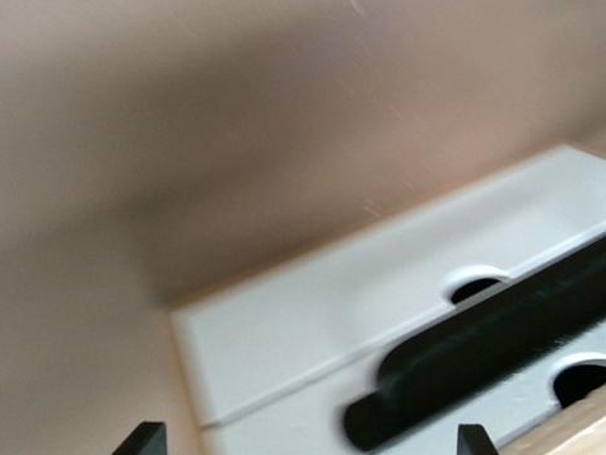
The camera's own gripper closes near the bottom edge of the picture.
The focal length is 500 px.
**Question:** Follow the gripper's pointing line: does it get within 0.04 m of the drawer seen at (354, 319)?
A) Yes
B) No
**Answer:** A)

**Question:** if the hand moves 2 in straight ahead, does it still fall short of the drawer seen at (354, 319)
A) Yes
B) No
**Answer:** A)

